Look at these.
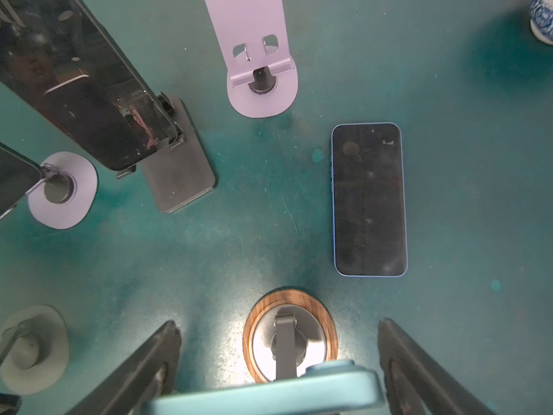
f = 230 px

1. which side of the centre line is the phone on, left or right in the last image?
Right
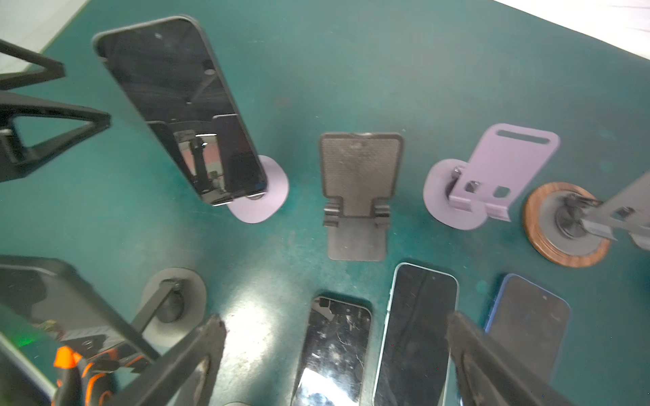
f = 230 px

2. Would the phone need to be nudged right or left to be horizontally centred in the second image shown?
Right
